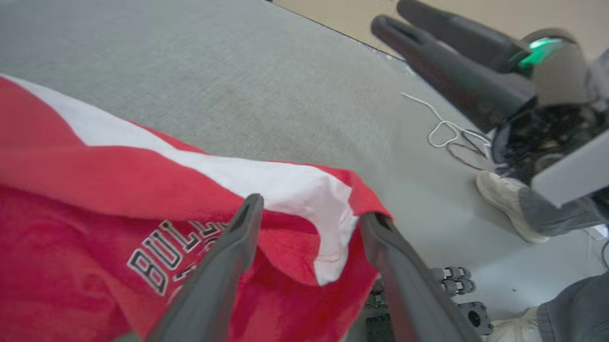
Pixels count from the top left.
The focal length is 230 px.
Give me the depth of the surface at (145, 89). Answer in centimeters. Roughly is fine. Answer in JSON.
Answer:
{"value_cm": 20}
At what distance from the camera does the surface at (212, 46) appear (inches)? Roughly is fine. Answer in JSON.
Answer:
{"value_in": 11}
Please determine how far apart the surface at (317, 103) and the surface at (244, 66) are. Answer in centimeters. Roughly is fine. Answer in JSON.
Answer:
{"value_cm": 9}
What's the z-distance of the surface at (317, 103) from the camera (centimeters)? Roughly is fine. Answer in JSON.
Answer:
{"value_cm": 27}
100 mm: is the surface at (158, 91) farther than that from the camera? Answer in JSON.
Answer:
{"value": true}
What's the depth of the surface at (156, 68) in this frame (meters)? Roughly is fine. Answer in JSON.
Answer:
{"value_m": 0.22}
